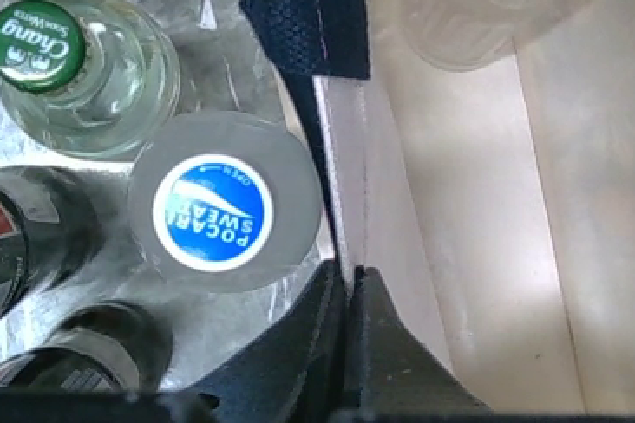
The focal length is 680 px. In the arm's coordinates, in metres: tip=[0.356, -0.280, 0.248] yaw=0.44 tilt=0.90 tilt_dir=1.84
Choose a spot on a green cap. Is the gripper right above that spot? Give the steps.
Green cap: at (33, 39)
Where the gripper would land: (285, 232)
Error right in the picture ≈ -0.083 m
Error up in the picture ≈ 0.062 m
Picture right, in the arm's axes = (cos(yaw), sin(yaw)) = (cos(0.44), sin(0.44)) = (0.905, 0.426)
Picture up, in the arm's axes = (-sin(yaw), cos(yaw)) = (-0.426, 0.905)
Move = error right × picture right + error up × picture up = -0.083 × (0.905, 0.426) + 0.062 × (-0.426, 0.905) = (-0.102, 0.021) m
Goal = tip + move = (0.356, -0.280) + (-0.102, 0.021) = (0.254, -0.259) m
Length of the move = √((-0.102)² + 0.021²) = 0.104 m
Lined up (within 0.02 m)? 0.104 ≥ 0.02, so no
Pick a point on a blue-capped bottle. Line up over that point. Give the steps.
Blue-capped bottle: at (222, 184)
Where the gripper would land: (285, 232)
Error right in the picture ≈ -0.029 m
Error up in the picture ≈ 0.020 m
Picture right, in the arm's axes = (cos(yaw), sin(yaw)) = (cos(0.44), sin(0.44)) = (0.905, 0.426)
Picture up, in the arm's axes = (-sin(yaw), cos(yaw)) = (-0.426, 0.905)
Move = error right × picture right + error up × picture up = -0.029 × (0.905, 0.426) + 0.020 × (-0.426, 0.905) = (-0.035, 0.006) m
Goal = tip + move = (0.356, -0.280) + (-0.035, 0.006) = (0.321, -0.274) m
Length of the move = √((-0.035)² + 0.006²) = 0.036 m
Lined up before the move (within 0.02 m)? 0.036 ≥ 0.02, so no
